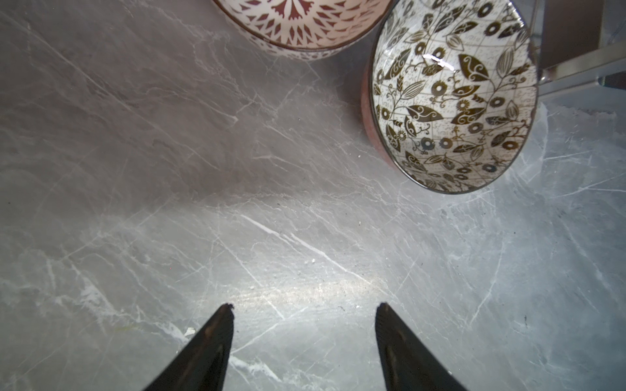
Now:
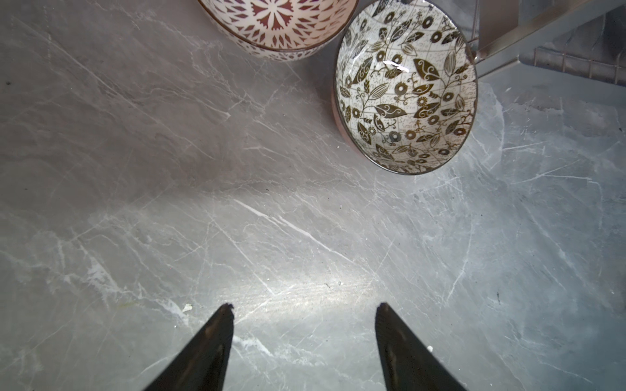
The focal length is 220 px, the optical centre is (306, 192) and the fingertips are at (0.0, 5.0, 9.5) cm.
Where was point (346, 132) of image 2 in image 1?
[378, 137]
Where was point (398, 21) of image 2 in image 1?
[449, 6]
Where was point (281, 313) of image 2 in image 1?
[290, 338]
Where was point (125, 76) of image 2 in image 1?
[118, 73]
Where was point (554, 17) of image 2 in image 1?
out of view
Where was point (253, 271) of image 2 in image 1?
[262, 293]
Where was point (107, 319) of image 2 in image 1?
[104, 343]
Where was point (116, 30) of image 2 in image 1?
[106, 18]
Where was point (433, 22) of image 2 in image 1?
[492, 11]
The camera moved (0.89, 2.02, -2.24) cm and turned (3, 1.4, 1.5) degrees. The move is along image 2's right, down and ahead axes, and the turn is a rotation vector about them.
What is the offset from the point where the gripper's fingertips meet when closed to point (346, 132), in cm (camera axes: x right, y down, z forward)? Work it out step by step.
Same point in image 1: (378, 137)
Lens distortion: small
Without the rotation = (378, 137) rotated by (-3, -1.4, -1.5) degrees = (370, 148)
Shift in x = 370 - 346 = 24 px
Pixels from centre = 370 - 306 = 64 px
Depth = (focal length * move right - pixels from centre * move ahead) / shift = (220 * 0.89 - 64 * (-2.24)) / 24 = (195.8 - (-143.36)) / 24 = 339.16 / 24 = 14.1 cm
Right of the camera ≈ 2.6 cm
Down from the camera ≈ -3.6 cm
From the fingertips = (right, down, depth) - fingertips = (2.6, -3.6, 14.1) - (0.0, 5.0, 9.5) = (2.6, -8.6, 4.6) cm
Would closing now pinch that exact spot? no
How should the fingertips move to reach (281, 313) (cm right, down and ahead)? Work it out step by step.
Same point in image 1: (290, 338)
Lens distortion: small
Without the rotation = (290, 338) rotated by (-3, -1.4, -1.5) degrees = (288, 356)
Shift in y = 356 - 313 = 43 px
Pixels from centre = 356 - 192 = 164 px
Depth = (focal length * move down - pixels from centre * move ahead) / shift = (220 * 2.02 - 164 * (-2.24)) / 43 = (444.4 - (-367.36)) / 43 = 811.76 / 43 = 18.9 cm
Right of the camera ≈ -2.2 cm
Down from the camera ≈ 9.8 cm
From the fingertips = (right, down, depth) - fingertips = (-2.2, 9.8, 18.9) - (0.0, 5.0, 9.5) = (-2.2, 4.8, 9.4) cm
Would closing now pinch that exact spot? no
